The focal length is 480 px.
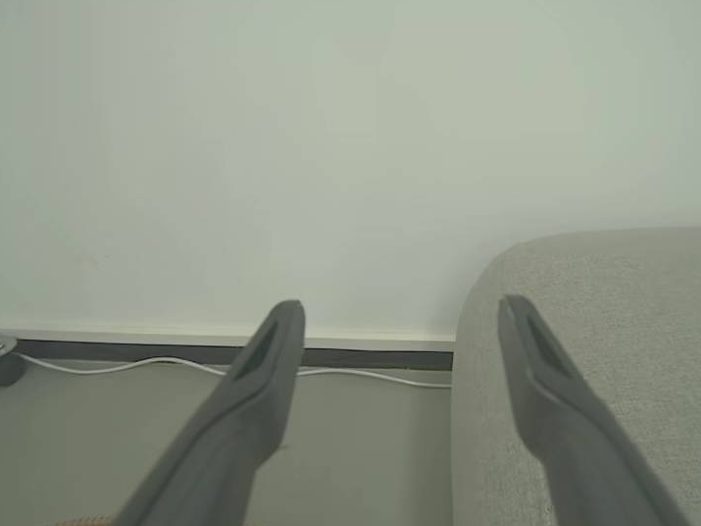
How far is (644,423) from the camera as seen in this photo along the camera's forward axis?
0.257m

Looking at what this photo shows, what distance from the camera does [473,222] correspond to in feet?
2.061

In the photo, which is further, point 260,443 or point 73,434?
point 73,434

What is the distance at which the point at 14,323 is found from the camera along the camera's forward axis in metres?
0.888

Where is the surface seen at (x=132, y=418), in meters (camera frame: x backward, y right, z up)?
(-0.776, -0.338, -0.242)

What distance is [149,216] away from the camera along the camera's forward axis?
2.317 feet

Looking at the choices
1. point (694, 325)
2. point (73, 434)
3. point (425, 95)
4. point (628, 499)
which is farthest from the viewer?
point (73, 434)

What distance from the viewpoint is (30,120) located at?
64.5 cm

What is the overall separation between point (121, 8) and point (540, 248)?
515mm

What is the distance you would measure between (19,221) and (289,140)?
447 mm

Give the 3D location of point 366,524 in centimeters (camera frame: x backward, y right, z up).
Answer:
(-59.2, 1.9, -32.4)

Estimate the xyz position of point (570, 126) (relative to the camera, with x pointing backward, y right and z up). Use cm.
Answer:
(-53.3, 25.1, 15.8)

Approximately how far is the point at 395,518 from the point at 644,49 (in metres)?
0.609

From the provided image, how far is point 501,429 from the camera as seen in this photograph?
31.3cm

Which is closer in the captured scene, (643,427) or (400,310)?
(643,427)

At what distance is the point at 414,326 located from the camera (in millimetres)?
755

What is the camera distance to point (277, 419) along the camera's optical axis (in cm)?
8.6

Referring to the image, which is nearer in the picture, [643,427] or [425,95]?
[643,427]

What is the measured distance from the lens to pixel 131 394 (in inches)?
32.22

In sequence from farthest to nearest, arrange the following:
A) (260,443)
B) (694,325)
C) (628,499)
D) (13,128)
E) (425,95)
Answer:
(13,128) → (425,95) → (694,325) → (260,443) → (628,499)

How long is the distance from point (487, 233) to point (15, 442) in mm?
771

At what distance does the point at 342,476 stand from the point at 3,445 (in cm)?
52.5

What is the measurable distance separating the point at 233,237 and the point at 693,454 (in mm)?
600
